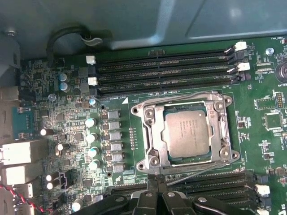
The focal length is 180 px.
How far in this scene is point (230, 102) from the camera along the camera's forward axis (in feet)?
0.59

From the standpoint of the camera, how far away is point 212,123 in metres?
0.17

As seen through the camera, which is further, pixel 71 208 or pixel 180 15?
pixel 71 208

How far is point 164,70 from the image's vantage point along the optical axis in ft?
0.58

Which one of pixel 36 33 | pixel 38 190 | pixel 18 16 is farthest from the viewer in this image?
pixel 38 190

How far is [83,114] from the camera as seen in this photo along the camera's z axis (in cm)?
17.7

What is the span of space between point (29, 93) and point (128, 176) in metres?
0.12

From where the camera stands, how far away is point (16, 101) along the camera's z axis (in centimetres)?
15.4

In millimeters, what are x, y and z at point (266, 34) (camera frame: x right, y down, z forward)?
(127, -78, 182)

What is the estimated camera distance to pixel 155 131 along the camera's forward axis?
0.17 m

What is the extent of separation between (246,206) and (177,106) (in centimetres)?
11.7

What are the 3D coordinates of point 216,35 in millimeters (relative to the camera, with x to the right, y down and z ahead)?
(73, -74, 175)

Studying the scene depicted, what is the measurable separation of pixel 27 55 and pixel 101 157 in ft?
0.40

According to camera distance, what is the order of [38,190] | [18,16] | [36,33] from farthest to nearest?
[38,190], [36,33], [18,16]

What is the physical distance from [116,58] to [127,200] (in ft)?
0.44

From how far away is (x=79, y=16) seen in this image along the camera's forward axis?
0.420 feet

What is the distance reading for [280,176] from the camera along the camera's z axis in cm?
17.7

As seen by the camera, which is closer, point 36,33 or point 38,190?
point 36,33

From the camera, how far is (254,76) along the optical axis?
0.18 m

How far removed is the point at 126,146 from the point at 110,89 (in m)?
0.06

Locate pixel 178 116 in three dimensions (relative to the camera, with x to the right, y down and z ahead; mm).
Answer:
(33, 6, 170)

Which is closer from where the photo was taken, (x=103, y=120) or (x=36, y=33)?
(x=36, y=33)

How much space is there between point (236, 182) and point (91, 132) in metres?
0.15
